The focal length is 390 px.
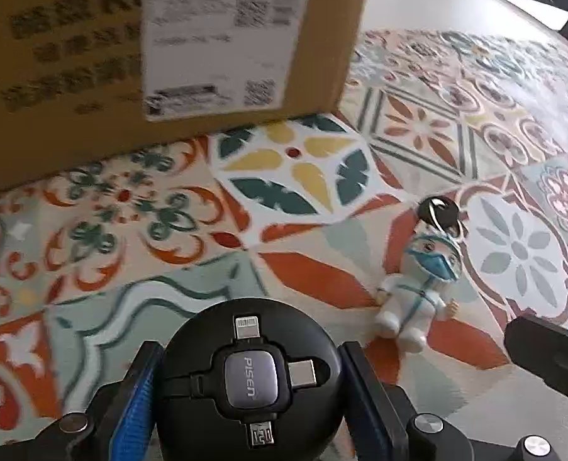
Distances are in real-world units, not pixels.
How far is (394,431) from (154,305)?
107 millimetres

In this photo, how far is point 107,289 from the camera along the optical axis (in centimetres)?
15.0

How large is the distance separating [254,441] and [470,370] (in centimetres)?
10.5

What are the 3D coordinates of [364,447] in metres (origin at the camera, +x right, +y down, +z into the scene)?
(0.021, 0.054, 0.085)

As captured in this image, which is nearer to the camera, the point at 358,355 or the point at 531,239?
the point at 358,355

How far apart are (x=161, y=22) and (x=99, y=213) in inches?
3.74

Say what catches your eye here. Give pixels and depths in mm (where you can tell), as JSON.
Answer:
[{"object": "brown cardboard box", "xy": [53, 33], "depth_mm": 125}, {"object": "black round cable reel", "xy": [248, 398]}, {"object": "small white masked figurine keychain", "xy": [421, 285], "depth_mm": 143}]

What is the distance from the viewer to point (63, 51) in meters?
0.133

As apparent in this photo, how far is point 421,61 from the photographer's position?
11.93 inches

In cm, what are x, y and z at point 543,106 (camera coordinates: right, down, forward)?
(25.0, -12.1, 29.6)

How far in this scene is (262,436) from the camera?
8.7 cm

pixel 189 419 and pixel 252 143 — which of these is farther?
pixel 252 143

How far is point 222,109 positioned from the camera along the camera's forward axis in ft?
0.652

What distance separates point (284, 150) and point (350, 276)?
82 mm

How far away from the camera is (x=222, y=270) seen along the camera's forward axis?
0.161 metres

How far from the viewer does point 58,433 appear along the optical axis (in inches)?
2.54

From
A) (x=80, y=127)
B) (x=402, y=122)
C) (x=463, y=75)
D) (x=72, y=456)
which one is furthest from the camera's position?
(x=463, y=75)

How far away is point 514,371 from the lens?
14.4 centimetres
